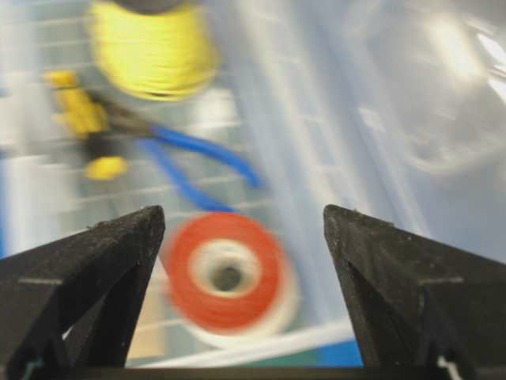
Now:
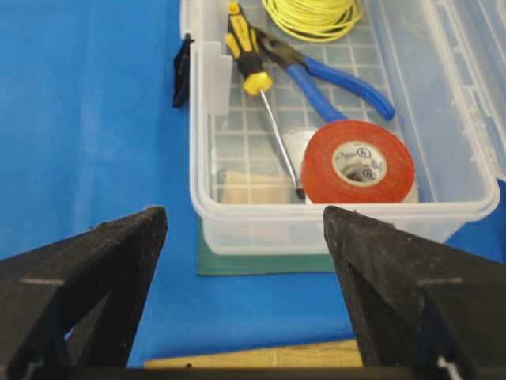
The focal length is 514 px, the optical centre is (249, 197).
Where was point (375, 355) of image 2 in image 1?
on the gripper
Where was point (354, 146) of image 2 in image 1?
[217, 245]
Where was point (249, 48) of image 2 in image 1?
[94, 128]
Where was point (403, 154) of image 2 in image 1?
[270, 248]
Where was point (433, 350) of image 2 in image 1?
on the gripper
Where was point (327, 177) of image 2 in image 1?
[190, 292]
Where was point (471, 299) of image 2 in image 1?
on the gripper
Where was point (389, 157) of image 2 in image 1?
[255, 254]
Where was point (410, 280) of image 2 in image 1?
on the gripper
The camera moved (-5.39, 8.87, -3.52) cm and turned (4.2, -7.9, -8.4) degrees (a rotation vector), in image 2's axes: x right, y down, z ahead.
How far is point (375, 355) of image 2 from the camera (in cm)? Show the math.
Match in image 1: it moves with the camera, so can't triangulate
Depth by eye ~ 11.8 cm
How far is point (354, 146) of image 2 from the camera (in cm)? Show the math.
Match in image 1: (217, 245)
Lens distortion: small
With the camera's turn undone = (217, 245) rotated by (-4.2, 7.9, 8.4) degrees = (278, 283)
Shift in y = 283 - 146 = 137 px
Pixels from centre = 283 - 197 = 86 px
Depth = (focal length * move down - pixels from centre * move ahead) / shift = (514 * 8.87 - 86 * (-3.52)) / 137 = (4559.18 - (-302.72)) / 137 = 4861.9 / 137 = 35.5 cm
